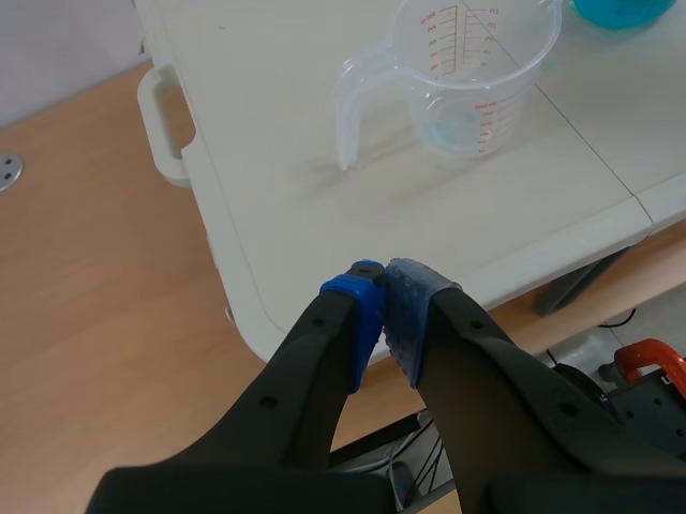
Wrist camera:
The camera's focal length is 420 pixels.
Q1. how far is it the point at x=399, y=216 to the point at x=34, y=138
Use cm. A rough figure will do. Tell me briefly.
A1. They're about 72 centimetres apart.

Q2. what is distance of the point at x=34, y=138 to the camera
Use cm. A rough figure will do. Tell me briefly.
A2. 70 centimetres from the camera.

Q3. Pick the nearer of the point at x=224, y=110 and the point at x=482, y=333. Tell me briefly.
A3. The point at x=482, y=333 is closer to the camera.

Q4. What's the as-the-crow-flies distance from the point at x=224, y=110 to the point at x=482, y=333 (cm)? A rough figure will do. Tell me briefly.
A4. Somewhere around 33 centimetres.

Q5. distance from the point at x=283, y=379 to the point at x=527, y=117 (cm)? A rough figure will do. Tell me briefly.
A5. It comes to 30 centimetres.

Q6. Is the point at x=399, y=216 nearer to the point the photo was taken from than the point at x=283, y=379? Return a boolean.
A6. false

